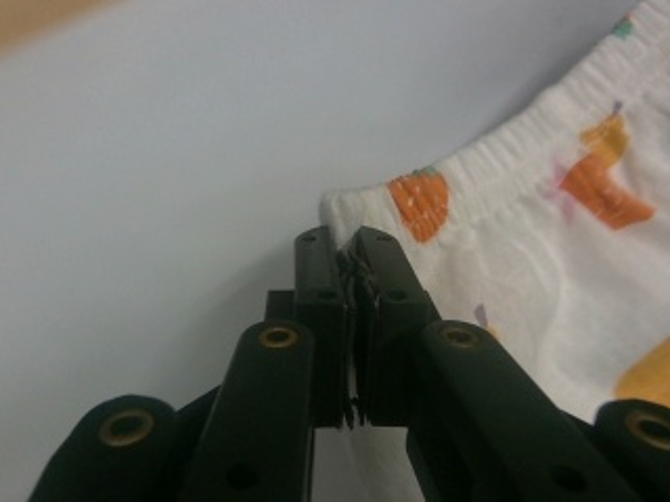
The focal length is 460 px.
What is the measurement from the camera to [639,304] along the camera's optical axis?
0.142 m

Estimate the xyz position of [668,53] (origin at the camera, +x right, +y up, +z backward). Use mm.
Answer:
(130, 77, -187)

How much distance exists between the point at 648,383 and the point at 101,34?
0.246 metres

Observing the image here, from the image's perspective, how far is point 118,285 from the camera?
0.142 m

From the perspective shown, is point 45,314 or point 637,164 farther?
point 637,164

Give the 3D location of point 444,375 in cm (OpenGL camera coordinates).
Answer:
(1.6, -1.8, -6.6)

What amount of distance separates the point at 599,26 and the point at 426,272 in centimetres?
16.0

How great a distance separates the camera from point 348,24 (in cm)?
21.0

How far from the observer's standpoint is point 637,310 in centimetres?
14.1

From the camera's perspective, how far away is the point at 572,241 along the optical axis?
0.157 metres

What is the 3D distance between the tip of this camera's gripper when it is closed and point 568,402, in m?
0.068

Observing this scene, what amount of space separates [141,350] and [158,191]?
0.059 meters

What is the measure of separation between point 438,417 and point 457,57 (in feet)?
0.573

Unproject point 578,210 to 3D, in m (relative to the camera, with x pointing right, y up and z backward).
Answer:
(0.084, 0.014, -0.165)

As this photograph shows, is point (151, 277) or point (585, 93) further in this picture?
point (585, 93)

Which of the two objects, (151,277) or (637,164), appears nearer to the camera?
(151,277)

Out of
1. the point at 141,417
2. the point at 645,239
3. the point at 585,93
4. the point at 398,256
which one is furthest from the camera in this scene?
the point at 585,93

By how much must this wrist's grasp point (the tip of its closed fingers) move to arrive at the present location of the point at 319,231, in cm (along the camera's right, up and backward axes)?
(-0.5, 1.3, -0.8)

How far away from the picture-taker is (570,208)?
0.165 metres

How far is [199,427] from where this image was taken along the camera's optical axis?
0.211 feet

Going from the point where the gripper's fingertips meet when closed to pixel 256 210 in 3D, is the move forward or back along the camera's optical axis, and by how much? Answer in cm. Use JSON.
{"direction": "forward", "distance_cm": 4.4}

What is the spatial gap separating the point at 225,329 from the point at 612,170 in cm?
14.8

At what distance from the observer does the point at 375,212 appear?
5.57 inches

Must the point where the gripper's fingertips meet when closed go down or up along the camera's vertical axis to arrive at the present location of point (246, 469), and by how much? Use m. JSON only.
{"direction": "down", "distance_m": 0.017}

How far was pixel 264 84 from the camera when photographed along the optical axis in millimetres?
189

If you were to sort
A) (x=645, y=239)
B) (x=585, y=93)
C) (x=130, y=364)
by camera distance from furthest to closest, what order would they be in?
(x=585, y=93)
(x=645, y=239)
(x=130, y=364)

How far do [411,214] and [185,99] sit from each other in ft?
0.349
